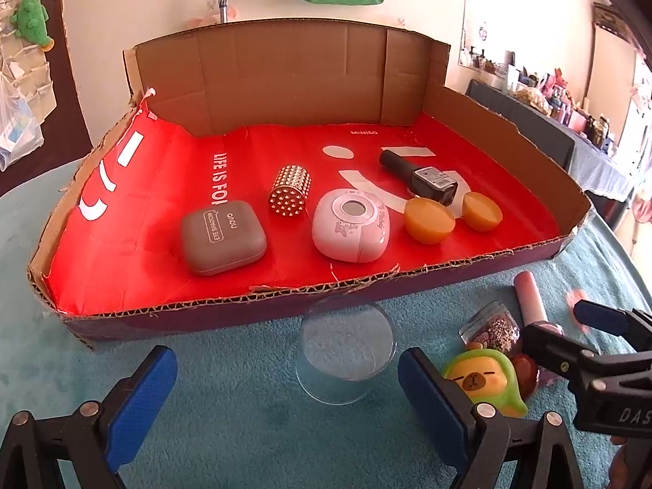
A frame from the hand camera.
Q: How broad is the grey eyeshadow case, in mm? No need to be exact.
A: 47 millimetres.
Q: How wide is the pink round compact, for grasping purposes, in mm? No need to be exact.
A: 45 millimetres.
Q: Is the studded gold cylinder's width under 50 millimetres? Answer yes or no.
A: Yes.
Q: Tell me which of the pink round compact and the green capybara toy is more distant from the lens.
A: The pink round compact.
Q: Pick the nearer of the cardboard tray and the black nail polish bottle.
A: The cardboard tray.
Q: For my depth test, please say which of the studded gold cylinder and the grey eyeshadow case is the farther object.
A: The studded gold cylinder.
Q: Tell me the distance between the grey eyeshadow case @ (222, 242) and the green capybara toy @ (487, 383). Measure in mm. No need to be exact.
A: 146 millimetres.
